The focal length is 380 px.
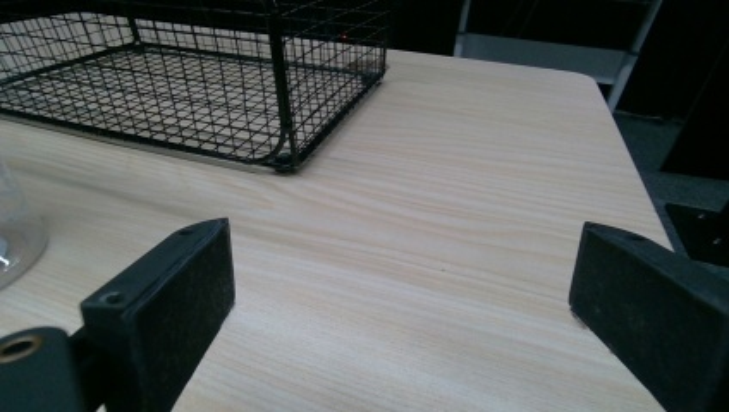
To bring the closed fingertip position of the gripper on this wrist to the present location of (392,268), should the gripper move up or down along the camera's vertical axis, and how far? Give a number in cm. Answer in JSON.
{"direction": "down", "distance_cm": 2.5}

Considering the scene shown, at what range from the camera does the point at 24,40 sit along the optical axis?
1.588 ft

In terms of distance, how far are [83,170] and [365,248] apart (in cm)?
19.7

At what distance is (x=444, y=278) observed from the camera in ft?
0.596

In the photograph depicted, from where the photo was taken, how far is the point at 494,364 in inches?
5.77

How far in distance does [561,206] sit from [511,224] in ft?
0.136

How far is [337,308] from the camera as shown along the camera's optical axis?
0.166 m

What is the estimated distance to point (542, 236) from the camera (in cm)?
20.9

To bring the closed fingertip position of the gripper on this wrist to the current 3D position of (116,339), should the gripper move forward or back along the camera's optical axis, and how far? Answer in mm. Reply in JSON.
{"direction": "back", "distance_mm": 57}

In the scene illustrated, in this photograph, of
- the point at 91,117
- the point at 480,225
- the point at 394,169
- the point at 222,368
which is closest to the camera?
the point at 222,368

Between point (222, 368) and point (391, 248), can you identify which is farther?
point (391, 248)

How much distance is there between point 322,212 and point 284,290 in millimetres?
60

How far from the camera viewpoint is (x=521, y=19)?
66.92 inches

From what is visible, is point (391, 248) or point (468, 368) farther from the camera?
point (391, 248)

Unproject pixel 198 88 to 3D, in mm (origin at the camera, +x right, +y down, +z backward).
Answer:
(-162, -115, -365)

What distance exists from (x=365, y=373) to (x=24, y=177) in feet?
0.816

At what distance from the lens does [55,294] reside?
0.166 m

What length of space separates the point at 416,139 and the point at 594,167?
0.131 metres

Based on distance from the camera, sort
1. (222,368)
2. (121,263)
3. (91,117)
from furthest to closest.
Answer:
(91,117) > (121,263) > (222,368)

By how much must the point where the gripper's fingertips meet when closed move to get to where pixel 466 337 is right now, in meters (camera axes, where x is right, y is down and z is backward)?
(0.034, 0.049, -0.044)

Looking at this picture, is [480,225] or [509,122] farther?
[509,122]

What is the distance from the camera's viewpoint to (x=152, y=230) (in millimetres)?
200

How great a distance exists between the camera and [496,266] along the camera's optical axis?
0.189 metres

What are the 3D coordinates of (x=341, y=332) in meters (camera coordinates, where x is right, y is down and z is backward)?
(-0.009, 0.053, -0.156)

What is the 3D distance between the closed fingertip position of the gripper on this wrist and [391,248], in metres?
0.086

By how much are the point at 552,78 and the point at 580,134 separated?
0.146 m

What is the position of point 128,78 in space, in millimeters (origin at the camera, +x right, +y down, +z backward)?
(-243, -132, -383)
